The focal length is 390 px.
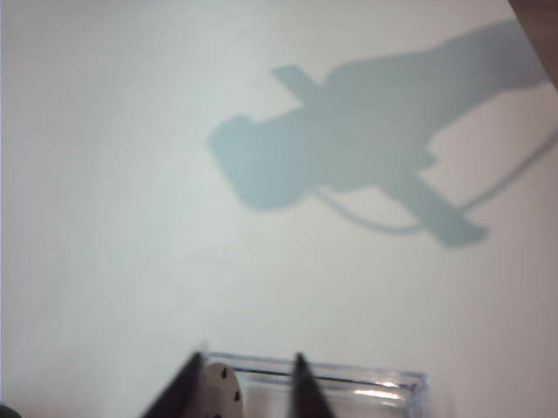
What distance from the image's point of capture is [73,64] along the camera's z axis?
34.0 centimetres

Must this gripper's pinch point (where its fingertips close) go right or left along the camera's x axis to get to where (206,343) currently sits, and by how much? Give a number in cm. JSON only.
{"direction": "left", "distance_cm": 2.5}

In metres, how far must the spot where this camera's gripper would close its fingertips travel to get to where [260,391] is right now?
0.065

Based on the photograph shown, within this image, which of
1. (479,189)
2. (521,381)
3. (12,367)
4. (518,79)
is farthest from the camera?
(518,79)

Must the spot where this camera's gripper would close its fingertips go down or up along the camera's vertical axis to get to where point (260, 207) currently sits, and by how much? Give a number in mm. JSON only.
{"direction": "up", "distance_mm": 39}

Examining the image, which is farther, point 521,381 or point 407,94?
point 407,94

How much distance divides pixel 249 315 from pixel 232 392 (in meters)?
0.040

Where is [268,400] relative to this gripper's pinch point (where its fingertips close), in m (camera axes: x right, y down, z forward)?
(0.003, 0.034, 0.054)

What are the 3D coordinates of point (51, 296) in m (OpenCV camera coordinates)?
(-0.113, 0.042, 0.191)

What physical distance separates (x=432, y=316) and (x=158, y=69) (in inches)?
10.82

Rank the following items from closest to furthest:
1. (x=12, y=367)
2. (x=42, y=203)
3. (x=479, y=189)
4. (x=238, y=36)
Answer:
(x=12, y=367), (x=479, y=189), (x=42, y=203), (x=238, y=36)

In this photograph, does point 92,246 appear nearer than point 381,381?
No

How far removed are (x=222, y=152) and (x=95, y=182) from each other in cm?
7.8

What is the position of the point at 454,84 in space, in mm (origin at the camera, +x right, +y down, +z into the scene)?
(112, -84, 266)

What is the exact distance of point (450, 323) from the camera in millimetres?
162

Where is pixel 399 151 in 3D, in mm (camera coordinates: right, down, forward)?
(66, -34, 230)

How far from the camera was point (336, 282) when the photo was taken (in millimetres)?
180

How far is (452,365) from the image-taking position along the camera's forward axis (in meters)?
0.152

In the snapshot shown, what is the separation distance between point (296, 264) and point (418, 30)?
235mm

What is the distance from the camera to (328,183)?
22.0 centimetres

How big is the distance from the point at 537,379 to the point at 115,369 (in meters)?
0.164

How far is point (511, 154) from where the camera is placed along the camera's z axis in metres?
0.220

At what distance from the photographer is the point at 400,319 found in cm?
16.6

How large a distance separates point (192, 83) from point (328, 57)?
0.106 metres

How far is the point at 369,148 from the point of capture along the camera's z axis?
23.5 cm

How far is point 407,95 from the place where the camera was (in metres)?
0.264

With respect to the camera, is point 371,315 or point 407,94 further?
point 407,94
